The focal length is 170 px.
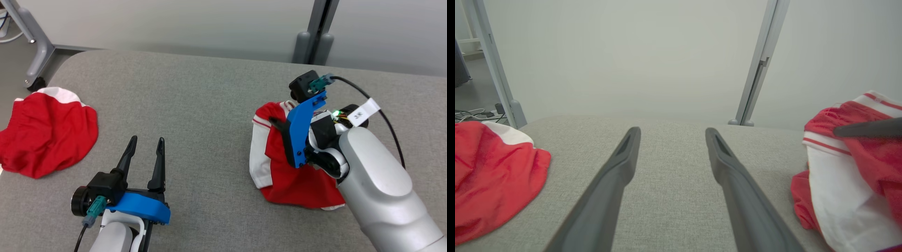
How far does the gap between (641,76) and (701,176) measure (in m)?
0.516

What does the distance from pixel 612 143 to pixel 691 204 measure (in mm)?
186

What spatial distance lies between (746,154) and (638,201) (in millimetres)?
211

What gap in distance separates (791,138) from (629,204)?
38.0 cm

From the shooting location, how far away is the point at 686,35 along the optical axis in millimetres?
594

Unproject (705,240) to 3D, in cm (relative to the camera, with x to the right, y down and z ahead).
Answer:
(2.9, 12.9, 18.2)

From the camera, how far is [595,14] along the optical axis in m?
0.568

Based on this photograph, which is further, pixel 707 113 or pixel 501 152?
pixel 707 113

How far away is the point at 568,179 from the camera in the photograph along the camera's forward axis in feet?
0.783

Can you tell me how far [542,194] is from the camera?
0.216 meters

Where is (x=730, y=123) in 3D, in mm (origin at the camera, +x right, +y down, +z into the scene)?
(235, 13, 757)

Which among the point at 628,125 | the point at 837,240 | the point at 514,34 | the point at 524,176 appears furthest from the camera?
the point at 514,34

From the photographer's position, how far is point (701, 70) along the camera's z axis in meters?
0.650

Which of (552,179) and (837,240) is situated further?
(552,179)

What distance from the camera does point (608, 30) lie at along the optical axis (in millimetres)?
592

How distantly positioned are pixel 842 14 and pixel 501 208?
0.949 meters

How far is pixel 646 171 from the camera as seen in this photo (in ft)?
0.854

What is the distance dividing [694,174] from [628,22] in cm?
56.2

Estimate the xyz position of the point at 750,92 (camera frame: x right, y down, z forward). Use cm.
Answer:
(29.9, -11.7, 69.7)

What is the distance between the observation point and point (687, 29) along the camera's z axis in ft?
1.919

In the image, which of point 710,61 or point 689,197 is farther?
point 710,61

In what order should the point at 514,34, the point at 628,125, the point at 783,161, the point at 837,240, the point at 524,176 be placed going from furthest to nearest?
the point at 514,34 > the point at 628,125 > the point at 783,161 > the point at 524,176 > the point at 837,240

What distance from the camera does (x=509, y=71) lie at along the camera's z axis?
671mm
